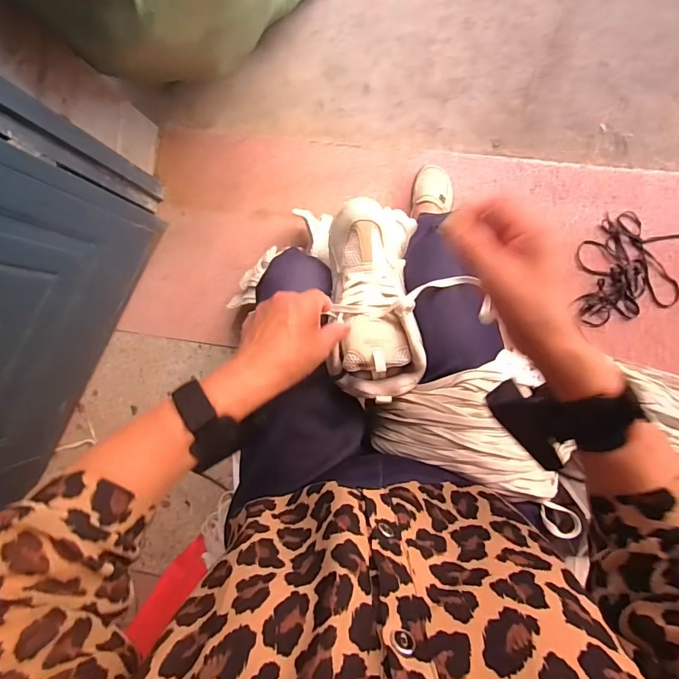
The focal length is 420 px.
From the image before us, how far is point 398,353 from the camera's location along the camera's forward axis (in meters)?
0.44

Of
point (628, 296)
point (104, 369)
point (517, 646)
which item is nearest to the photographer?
point (517, 646)

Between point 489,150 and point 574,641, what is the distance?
935 millimetres

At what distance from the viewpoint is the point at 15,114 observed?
1.951 ft

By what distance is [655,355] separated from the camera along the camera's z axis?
86.0 centimetres

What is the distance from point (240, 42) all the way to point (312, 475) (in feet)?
2.67

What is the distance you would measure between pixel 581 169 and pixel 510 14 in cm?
39.8

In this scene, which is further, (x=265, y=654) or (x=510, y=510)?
(x=510, y=510)

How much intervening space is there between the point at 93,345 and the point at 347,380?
736 millimetres

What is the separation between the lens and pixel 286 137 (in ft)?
3.08

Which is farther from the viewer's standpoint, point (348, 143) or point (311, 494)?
point (348, 143)

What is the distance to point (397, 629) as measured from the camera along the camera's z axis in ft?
0.71

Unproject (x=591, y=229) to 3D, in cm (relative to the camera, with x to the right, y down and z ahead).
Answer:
(53.6, -23.5, 85.5)

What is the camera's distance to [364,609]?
23.0 cm

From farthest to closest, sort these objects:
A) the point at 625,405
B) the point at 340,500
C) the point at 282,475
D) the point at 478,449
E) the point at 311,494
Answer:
1. the point at 282,475
2. the point at 478,449
3. the point at 311,494
4. the point at 340,500
5. the point at 625,405

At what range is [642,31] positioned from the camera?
91.0cm

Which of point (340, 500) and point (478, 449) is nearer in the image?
point (340, 500)

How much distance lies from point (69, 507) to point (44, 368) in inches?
29.02

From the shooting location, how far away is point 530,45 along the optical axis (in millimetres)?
873

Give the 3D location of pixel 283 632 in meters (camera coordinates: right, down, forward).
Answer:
(-0.027, 0.145, 0.217)

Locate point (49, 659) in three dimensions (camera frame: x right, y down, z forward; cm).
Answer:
(-14.9, 16.4, 23.0)

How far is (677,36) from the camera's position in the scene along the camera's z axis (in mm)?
900

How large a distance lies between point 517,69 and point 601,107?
0.689 feet
